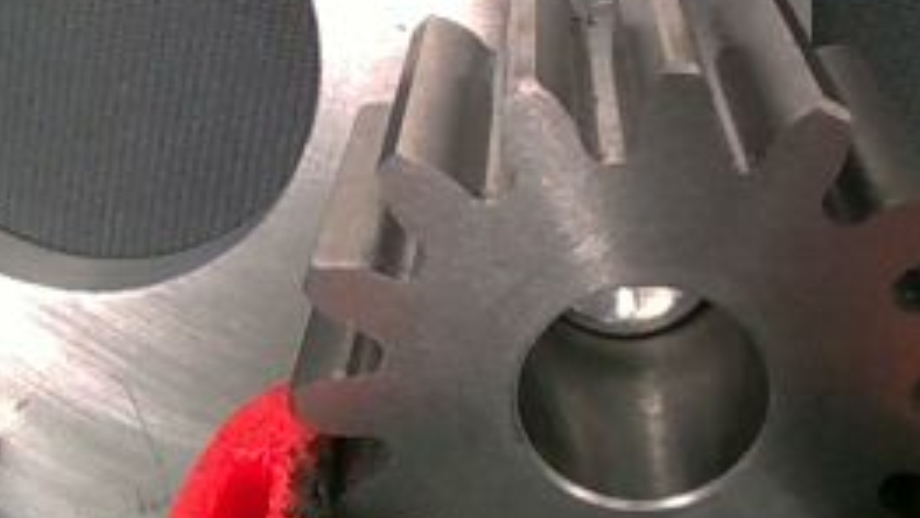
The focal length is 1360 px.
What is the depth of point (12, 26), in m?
0.130
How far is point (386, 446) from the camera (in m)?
0.081
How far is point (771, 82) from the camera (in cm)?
7.8
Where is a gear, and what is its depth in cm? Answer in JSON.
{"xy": [631, 341], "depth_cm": 9.2}
